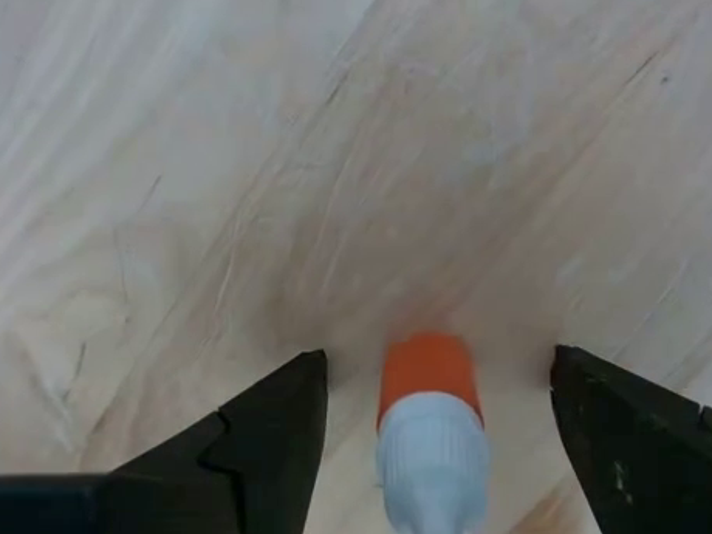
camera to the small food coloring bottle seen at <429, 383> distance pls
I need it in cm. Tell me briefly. Estimated at 8.8 cm.
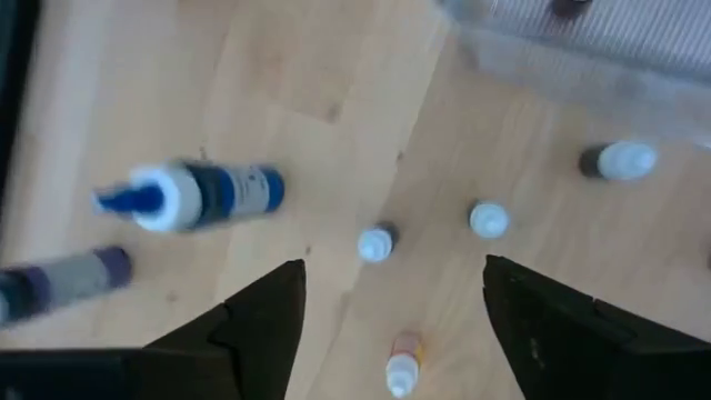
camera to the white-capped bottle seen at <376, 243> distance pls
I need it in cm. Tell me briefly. Estimated at 20.0 cm.
